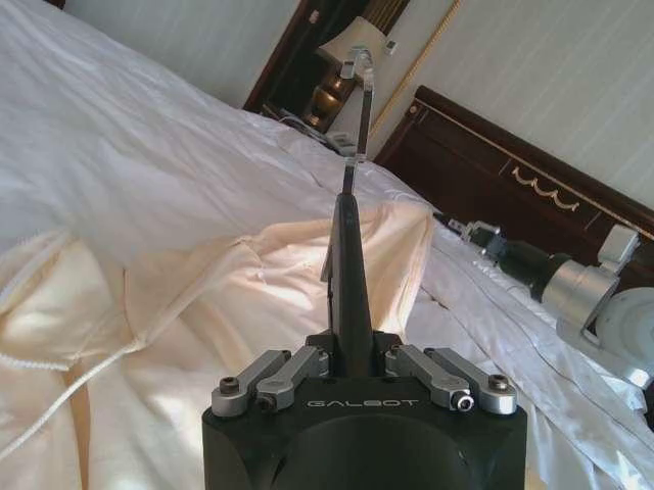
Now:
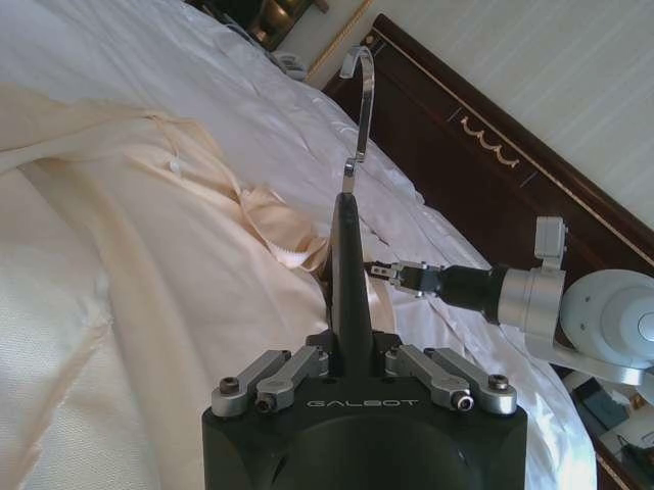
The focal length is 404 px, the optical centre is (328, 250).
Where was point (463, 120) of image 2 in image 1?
[514, 171]
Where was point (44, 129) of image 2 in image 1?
[180, 275]
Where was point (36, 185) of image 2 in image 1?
[179, 317]
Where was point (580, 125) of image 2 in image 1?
[640, 160]
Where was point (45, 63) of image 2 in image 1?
[168, 215]
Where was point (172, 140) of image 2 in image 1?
[258, 260]
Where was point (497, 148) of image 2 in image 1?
[553, 194]
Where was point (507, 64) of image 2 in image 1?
[551, 113]
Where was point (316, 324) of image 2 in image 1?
hidden
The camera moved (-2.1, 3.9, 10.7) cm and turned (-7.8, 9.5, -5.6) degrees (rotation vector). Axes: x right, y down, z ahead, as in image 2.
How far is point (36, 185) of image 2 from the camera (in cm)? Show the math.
In image 1: (179, 317)
Lens distortion: small
Corrected for the turn = (179, 317) rotated by (7.8, -9.5, 5.6) degrees = (96, 245)
Parallax in x = 96 - 36 = 60 px
Pixels from centre = 96 - 328 = -232 px
Depth = (focal length * move right - pixels from centre * move ahead) / parallax = (404 * (-2.1) - (-232) * 10.7) / 60 = (-848.4 - (-2482.4)) / 60 = 1634 / 60 = 27.2 cm
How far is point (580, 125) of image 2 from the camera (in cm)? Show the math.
In image 1: (640, 160)
Lens distortion: small
Corrected for the turn = (640, 160) rotated by (7.8, -9.5, 5.6) degrees = (561, 139)
Parallax in x = 561 - 580 = -19 px
Pixels from centre = 561 - 328 = 233 px
Depth = (focal length * move right - pixels from centre * move ahead) / parallax = (404 * (-2.1) - 233 * 10.7) / (-19) = (-848.4 - 2493.1) / (-19) = -3341.5 / (-19) = 175.9 cm
